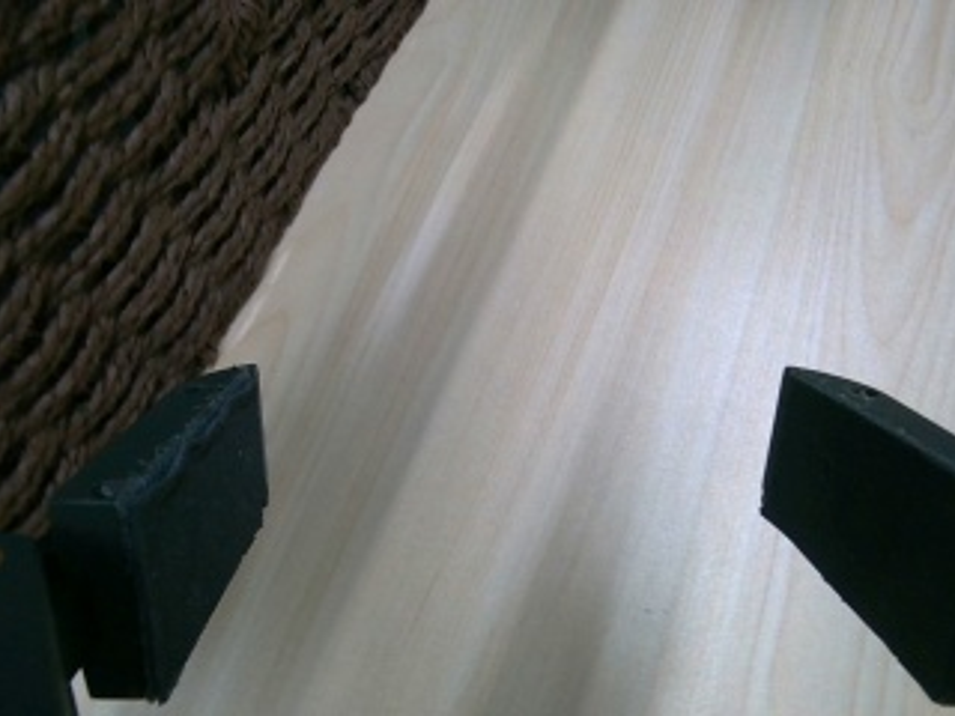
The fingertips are sixty-six millimetres off the tabletop.
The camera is one hundred seventy-two millimetres above the tabletop.
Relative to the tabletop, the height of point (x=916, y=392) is zero millimetres.
